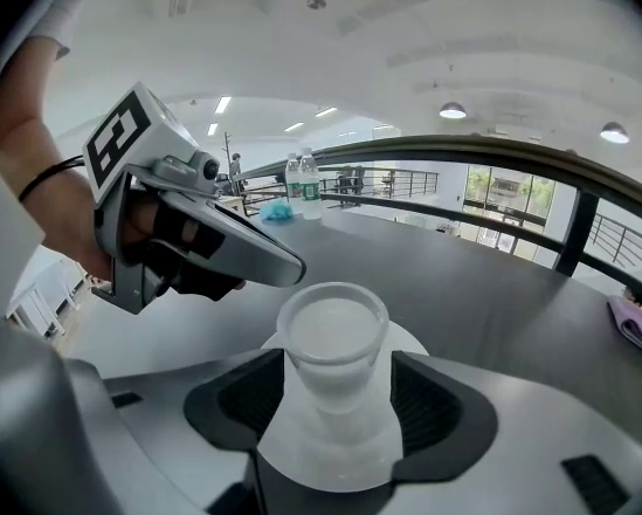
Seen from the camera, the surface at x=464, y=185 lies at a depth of five thousand three hundred seven millimetres.
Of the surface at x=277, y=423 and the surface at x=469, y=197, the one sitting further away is the surface at x=469, y=197.
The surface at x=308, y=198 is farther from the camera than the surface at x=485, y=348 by four hundred sixty millimetres.
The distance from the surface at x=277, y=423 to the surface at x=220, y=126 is seven thousand four hundred fifty-nine millimetres.
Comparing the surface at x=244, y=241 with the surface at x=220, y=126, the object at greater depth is the surface at x=220, y=126.
